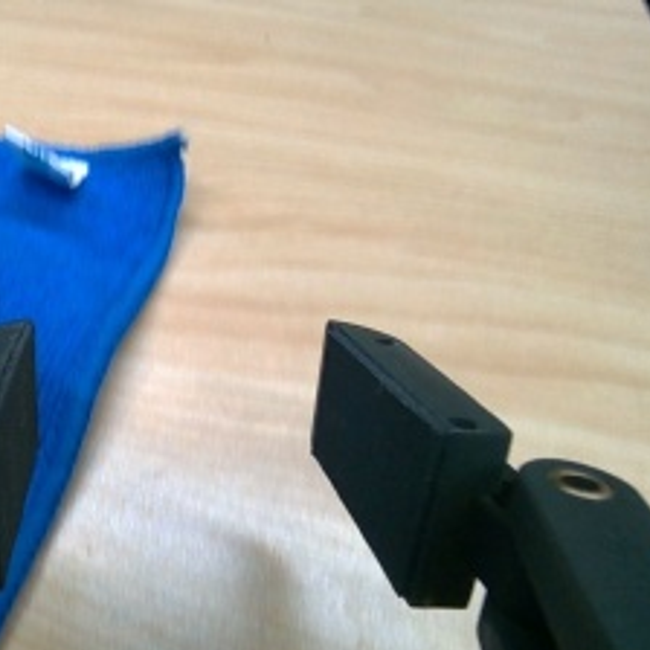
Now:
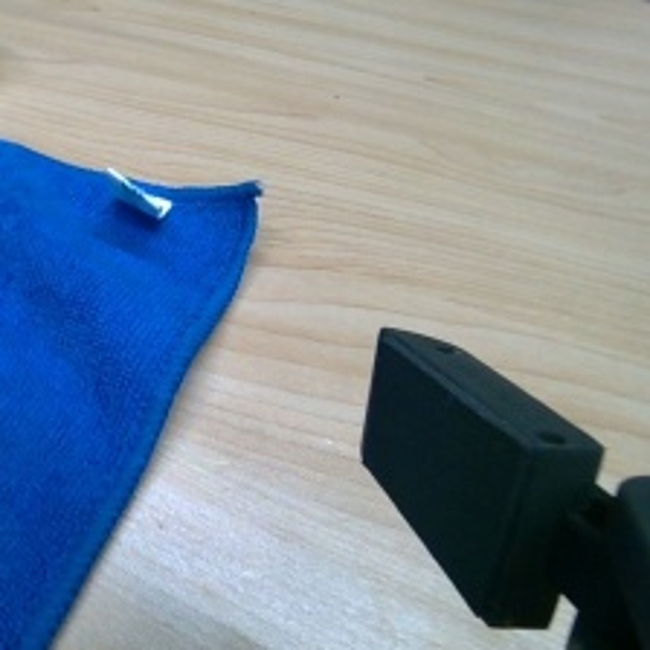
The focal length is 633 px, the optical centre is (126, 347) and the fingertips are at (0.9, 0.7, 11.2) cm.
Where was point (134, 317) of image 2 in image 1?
[45, 303]
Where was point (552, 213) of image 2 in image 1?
[509, 145]
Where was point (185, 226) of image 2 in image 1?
[104, 192]
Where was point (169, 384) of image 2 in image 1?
[90, 380]
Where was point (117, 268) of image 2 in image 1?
[24, 247]
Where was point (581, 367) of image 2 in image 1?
[557, 312]
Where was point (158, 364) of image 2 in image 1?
[75, 356]
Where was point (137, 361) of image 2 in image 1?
[50, 355]
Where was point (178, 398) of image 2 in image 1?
[102, 395]
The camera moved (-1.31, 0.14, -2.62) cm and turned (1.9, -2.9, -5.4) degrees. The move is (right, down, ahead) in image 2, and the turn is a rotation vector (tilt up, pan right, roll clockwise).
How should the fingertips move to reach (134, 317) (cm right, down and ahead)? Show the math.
Same point in image 1: (45, 303)
Lens distortion: small
Without the rotation = (45, 303) rotated by (-1.9, 2.9, 5.4) degrees = (81, 318)
Shift in x = 81 - 134 = -53 px
Pixels from centre = 81 - 126 = -45 px
Depth = (focal length · move right - pixels from centre · move ahead) / shift = (633 · (-1.31) - (-45) · (-2.62)) / (-53) = (-829.23 - 117.9) / (-53) = -947.13 / (-53) = 17.9 cm
Right of the camera = (x - centre x) · depth / focal length = (134 - 126) · 17.9 / 633 = 0.2 cm
Down from the camera = (y - centre y) · depth / focal length = (317 - 347) · 17.9 / 633 = -0.8 cm
From the fingertips = (right, down, depth) - fingertips = (0.2, -0.8, 17.9) - (0.9, 0.7, 11.2) = (-0.7, -1.5, 6.7) cm
Between the fingers? no
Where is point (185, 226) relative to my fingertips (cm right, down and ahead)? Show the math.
Same point in image 1: (104, 192)
Lens distortion: small
Without the rotation = (104, 192) rotated by (-1.9, 2.9, 5.4) degrees = (150, 214)
Shift in x = 150 - 185 = -35 px
Pixels from centre = 150 - 126 = 24 px
Depth = (focal length · move right - pixels from centre · move ahead) / shift = (633 · (-1.31) - 24 · (-2.62)) / (-35) = (-829.23 - (-62.88)) / (-35) = -766.35 / (-35) = 21.9 cm
Right of the camera = (x - centre x) · depth / focal length = (185 - 126) · 21.9 / 633 = 2.0 cm
Down from the camera = (y - centre y) · depth / focal length = (226 - 347) · 21.9 / 633 = -4.2 cm
From the fingertips = (right, down, depth) - fingertips = (2.0, -4.2, 21.9) - (0.9, 0.7, 11.2) = (1.1, -4.9, 10.7) cm
Between the fingers? no
